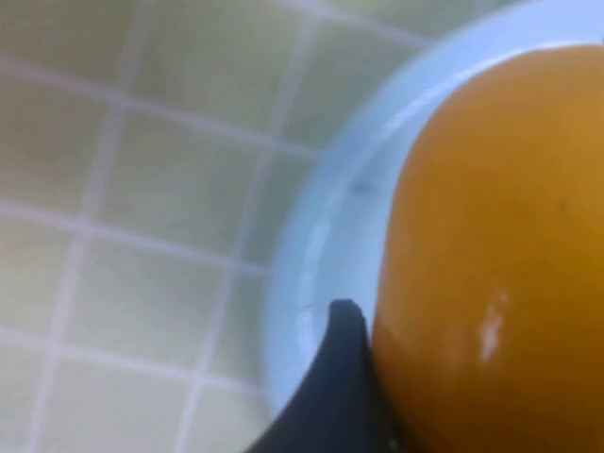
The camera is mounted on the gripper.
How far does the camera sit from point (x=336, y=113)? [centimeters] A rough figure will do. 19 cm.
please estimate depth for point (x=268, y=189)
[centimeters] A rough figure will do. 19 cm.
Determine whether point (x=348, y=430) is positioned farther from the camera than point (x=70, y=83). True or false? False.
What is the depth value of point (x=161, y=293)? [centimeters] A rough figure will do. 19 cm.
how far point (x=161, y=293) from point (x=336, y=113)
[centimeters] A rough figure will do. 8 cm.
